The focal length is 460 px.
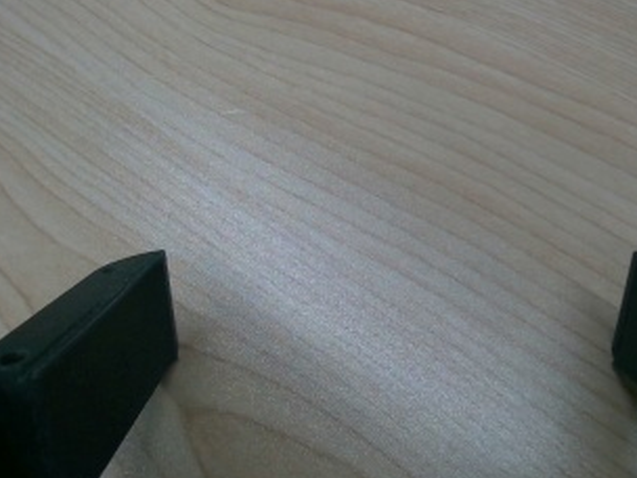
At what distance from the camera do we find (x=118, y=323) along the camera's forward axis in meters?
0.067

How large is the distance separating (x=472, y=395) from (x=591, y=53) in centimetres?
10.8

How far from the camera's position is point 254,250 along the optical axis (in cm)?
10.8

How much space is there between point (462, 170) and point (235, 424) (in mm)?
79

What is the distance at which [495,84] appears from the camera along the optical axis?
0.126 metres

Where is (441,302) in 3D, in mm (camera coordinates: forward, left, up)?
(99, -27, -14)

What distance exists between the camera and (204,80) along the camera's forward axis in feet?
0.439

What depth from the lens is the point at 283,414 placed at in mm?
92

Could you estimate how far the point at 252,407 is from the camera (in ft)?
0.305

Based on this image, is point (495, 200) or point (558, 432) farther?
point (495, 200)

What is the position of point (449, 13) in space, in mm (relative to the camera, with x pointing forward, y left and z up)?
(140, -42, 71)

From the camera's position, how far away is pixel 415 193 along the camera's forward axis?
0.112 metres

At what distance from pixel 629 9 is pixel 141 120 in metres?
0.153

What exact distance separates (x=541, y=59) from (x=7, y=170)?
15.1 cm

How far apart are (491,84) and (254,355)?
9.7 cm

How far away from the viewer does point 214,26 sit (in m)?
0.144

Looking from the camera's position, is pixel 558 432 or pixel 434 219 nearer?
pixel 558 432

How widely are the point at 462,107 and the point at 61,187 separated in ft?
0.352

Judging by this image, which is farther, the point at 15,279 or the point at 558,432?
the point at 15,279

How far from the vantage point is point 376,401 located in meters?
0.091

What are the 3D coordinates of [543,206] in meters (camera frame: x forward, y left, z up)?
(0.108, -0.055, 0.008)
